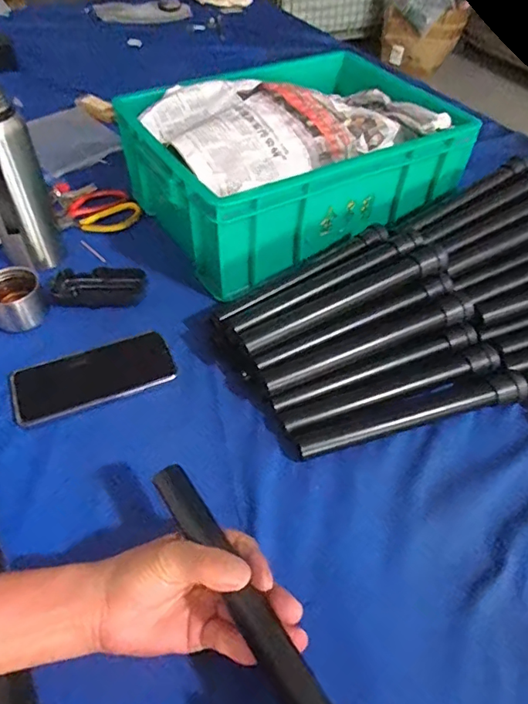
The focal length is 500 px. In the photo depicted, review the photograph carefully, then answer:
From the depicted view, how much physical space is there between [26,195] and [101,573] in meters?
0.450

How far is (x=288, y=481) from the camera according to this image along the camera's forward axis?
0.458 m

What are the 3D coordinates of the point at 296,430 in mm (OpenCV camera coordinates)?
(32, 76, 482)

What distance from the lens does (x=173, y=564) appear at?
0.331 metres

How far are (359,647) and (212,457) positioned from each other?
0.198 metres

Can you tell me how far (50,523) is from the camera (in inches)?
17.08

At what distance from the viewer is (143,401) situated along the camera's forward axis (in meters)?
0.514

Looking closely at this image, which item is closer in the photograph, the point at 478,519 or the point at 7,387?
the point at 478,519

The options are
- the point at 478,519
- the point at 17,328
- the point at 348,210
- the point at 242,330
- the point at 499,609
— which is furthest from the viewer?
the point at 348,210

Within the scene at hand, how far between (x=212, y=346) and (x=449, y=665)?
1.163 feet

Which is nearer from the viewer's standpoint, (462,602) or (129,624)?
(129,624)

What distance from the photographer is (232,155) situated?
576 millimetres

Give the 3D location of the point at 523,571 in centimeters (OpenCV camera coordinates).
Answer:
(21.2, 17.9, 40.6)

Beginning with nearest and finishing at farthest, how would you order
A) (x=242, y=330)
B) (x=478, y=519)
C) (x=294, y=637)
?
(x=294, y=637), (x=478, y=519), (x=242, y=330)

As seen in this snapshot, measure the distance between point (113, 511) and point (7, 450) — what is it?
0.125 m

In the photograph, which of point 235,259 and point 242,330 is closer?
point 242,330

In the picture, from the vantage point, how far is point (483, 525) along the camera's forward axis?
43.1 cm

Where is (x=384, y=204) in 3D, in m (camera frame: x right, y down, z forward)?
(0.159, -0.196, 0.662)

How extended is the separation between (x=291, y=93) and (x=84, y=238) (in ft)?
1.130

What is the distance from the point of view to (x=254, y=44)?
123.1cm

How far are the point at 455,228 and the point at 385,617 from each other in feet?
1.477

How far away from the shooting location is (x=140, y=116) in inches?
25.41

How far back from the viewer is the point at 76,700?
34.3 centimetres
